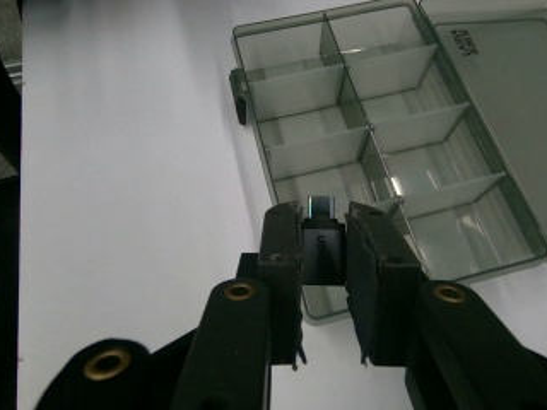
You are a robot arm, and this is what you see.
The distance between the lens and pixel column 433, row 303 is 6.5 centimetres.
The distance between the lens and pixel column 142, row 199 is 25.1 centimetres.
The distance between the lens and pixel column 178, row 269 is 23.3 centimetres.
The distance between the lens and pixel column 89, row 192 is 25.4 centimetres.
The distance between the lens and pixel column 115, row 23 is 31.3 centimetres.
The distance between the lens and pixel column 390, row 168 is 25.1 centimetres.
